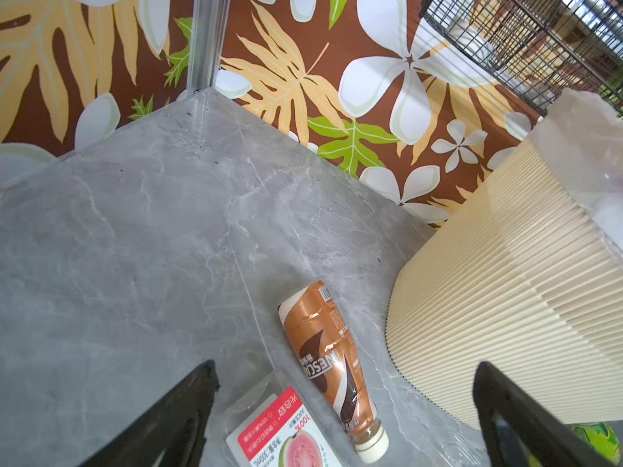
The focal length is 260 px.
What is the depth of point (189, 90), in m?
0.50
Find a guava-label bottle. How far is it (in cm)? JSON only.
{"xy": [282, 428], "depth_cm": 20.0}
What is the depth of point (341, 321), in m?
0.27
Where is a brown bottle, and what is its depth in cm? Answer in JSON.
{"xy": [327, 351], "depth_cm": 24.9}
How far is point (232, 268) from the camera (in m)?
0.31
